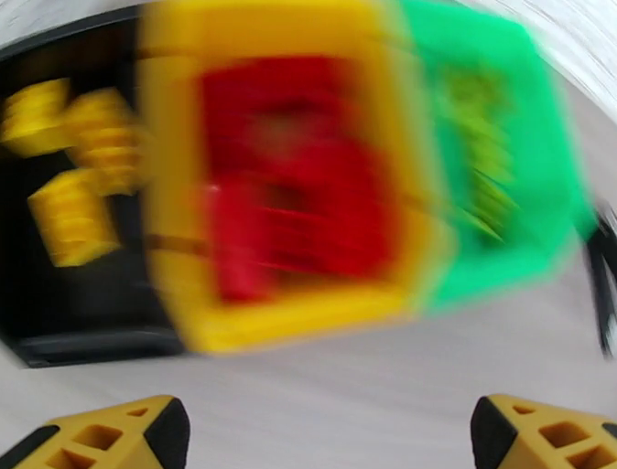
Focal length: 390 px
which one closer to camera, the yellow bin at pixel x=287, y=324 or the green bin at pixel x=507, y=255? The yellow bin
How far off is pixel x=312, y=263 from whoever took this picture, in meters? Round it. 0.21 meters
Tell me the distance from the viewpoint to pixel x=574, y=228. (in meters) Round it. 0.21 meters
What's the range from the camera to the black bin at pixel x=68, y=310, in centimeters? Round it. 20 centimeters
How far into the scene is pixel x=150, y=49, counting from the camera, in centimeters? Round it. 15 centimeters
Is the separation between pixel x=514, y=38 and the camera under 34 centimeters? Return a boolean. True
